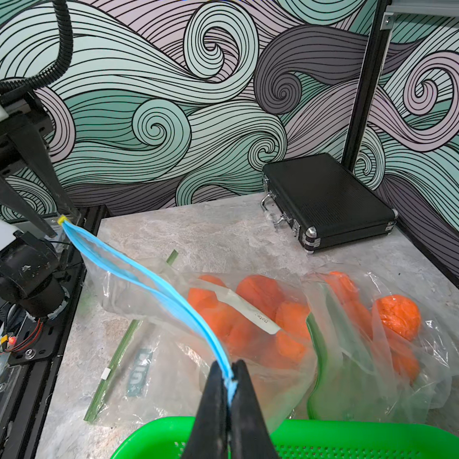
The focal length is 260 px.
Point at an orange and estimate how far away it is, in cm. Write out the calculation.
Position in the image: (399, 313)
Edge pixels: (389, 328), (408, 298)
Span in the image = √((408 − 389)² + (328 − 298)²) = 36 px
Real span ≈ 5.4 cm
Distance from the camera = focal length × real span ÷ span in the image = 260 × 5.4 ÷ 36 = 39.0 cm
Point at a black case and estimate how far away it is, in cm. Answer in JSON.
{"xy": [330, 207], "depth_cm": 57.8}
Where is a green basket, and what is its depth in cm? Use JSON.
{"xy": [302, 438], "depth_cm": 26.8}
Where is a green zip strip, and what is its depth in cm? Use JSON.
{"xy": [98, 399], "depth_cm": 37.4}
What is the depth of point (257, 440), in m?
0.060
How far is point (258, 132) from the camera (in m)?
0.715
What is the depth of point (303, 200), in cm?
60.1
